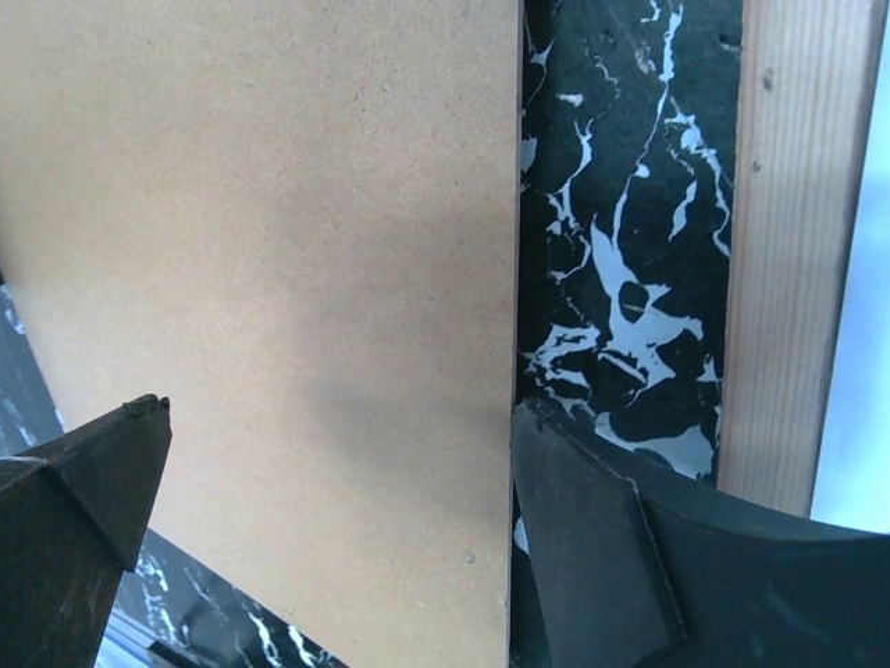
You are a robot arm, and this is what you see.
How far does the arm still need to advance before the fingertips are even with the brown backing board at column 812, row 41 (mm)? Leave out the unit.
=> 12
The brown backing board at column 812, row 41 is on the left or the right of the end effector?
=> right
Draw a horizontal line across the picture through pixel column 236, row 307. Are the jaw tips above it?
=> no
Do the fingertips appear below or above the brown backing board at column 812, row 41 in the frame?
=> below
